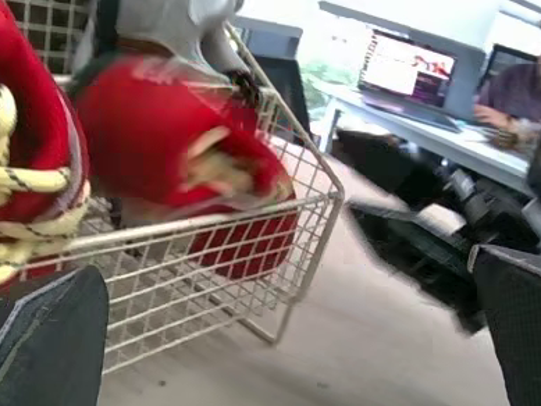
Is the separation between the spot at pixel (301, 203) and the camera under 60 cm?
yes
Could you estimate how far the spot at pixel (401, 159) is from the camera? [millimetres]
286 mm
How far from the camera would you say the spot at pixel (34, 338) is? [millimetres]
65 mm
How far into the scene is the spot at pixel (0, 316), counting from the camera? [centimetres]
6.7 cm
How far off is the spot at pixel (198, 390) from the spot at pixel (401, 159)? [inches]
6.1 in
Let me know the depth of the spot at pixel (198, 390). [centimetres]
26.0 cm
